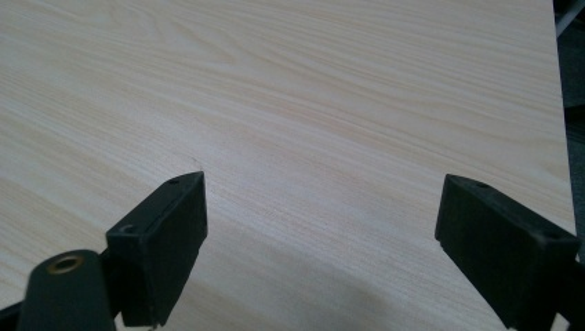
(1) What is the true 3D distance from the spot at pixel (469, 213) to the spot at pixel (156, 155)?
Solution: 0.144 meters.
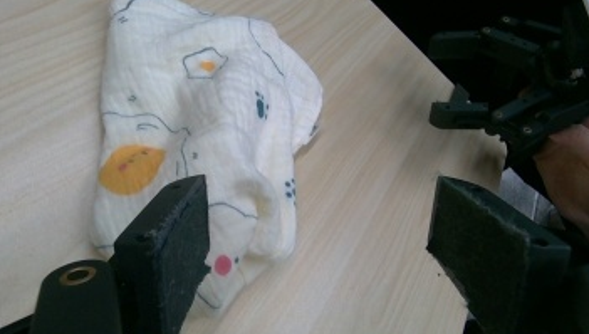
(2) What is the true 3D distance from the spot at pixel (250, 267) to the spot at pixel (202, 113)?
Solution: 0.086 meters.
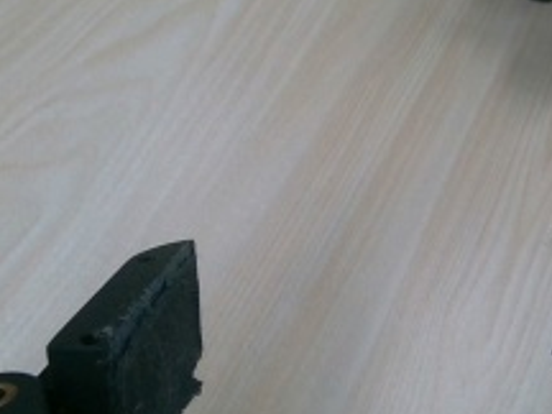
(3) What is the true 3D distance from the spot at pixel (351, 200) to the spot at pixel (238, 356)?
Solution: 0.077 meters.
